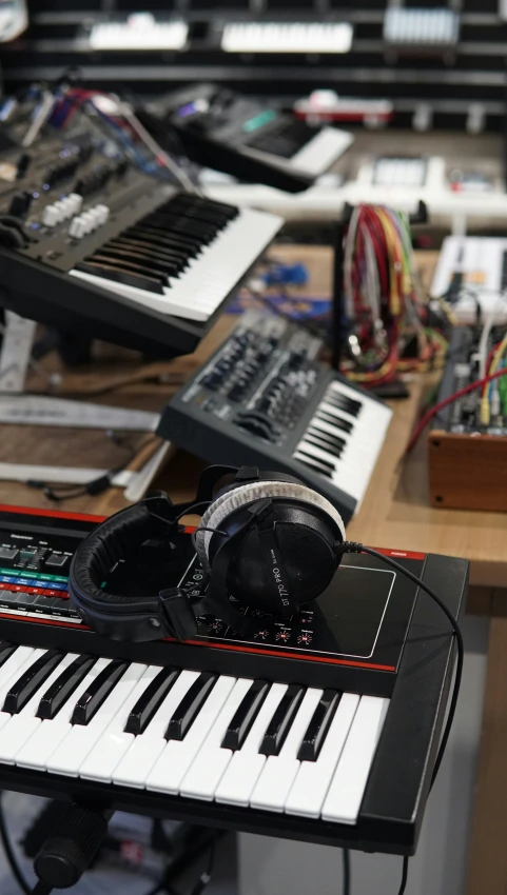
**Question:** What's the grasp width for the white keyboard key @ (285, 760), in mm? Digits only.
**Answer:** 23

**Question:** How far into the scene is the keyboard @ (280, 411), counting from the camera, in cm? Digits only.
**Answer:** 150.2

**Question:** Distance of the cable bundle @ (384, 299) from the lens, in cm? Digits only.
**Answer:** 172.0

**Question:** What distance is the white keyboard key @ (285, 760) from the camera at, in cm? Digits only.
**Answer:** 113.1

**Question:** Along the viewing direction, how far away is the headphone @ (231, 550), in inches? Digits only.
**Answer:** 46.5

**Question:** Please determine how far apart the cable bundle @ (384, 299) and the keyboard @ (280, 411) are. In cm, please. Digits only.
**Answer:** 28.0

